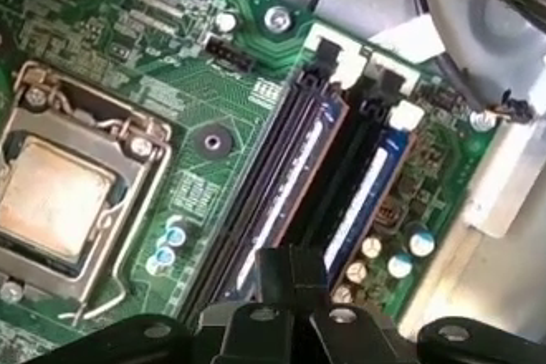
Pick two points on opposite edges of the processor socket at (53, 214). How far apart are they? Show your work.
True span: about 6.7 cm
Endpoints: (23, 284), (105, 94)
Span in pixels = sqrt((105 - 23)^2 + (284 - 94)^2) = 207 px
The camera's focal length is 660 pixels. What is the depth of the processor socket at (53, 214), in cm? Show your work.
Depth = focal length * true span / span in pixels = 660 * 6.7 / 207 = 21.4 cm
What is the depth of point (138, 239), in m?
0.211
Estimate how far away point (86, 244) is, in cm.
20.7
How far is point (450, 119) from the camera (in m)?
0.208
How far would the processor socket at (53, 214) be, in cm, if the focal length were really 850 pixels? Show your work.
Depth = focal length * true span / span in pixels = 850 * 6.7 / 207 = 27.5 cm
